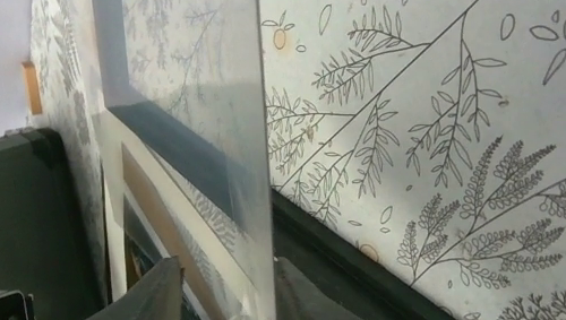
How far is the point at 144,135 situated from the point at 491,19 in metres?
0.28

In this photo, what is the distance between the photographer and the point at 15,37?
639 mm

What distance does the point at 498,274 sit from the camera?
152 mm

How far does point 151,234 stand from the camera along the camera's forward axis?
0.41m

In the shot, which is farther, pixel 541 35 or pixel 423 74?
pixel 423 74

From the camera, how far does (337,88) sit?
19.2 centimetres

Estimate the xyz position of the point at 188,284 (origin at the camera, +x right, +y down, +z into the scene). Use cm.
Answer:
(-7.3, 9.5, 36.3)

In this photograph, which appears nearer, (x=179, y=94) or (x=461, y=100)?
(x=461, y=100)

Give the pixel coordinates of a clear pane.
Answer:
(259,157)

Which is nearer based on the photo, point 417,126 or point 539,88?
point 539,88

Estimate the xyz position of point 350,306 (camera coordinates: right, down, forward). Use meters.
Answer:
(0.027, 0.061, 0.201)

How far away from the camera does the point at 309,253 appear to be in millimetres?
218

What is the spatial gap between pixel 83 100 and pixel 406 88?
0.42m

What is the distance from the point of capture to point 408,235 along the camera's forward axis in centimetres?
17.7

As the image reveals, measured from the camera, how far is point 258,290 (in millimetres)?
274

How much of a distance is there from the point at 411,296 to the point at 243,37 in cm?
13.5

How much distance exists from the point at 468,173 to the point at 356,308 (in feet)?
0.25

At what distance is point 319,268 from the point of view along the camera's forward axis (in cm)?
21.3
